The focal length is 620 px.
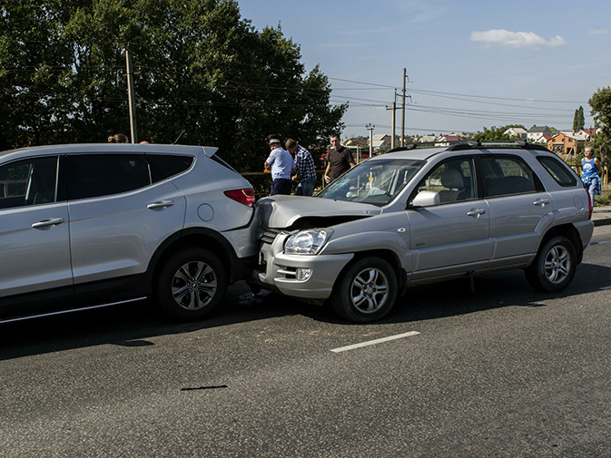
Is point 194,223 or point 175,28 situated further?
point 175,28

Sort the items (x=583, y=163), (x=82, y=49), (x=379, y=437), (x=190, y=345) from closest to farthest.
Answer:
(x=379, y=437), (x=190, y=345), (x=583, y=163), (x=82, y=49)

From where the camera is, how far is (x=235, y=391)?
4.41m

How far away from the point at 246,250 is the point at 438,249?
2.04 meters

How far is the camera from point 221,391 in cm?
441

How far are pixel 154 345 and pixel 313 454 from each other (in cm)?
248

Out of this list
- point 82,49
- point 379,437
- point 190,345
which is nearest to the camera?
point 379,437

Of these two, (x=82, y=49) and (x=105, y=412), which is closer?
(x=105, y=412)

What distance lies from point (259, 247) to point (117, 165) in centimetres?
171

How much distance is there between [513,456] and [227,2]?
5017 centimetres

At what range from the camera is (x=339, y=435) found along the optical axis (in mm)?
3701

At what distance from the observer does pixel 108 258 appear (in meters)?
5.74

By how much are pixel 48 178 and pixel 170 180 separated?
1.18 m

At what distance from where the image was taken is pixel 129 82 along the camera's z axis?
33.2 meters

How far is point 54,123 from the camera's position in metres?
41.9

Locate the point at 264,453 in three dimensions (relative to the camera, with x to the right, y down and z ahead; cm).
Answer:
(-23, 125, 347)

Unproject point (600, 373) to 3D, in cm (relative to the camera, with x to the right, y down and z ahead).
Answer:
(224, 110, 487)

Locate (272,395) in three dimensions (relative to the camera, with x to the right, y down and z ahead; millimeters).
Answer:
(-230, 1166, 4330)

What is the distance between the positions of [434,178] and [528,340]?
2058 millimetres

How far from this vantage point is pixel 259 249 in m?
6.66

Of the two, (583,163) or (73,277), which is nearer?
(73,277)

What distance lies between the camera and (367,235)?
6.21 meters

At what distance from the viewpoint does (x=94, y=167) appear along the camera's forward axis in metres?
5.92
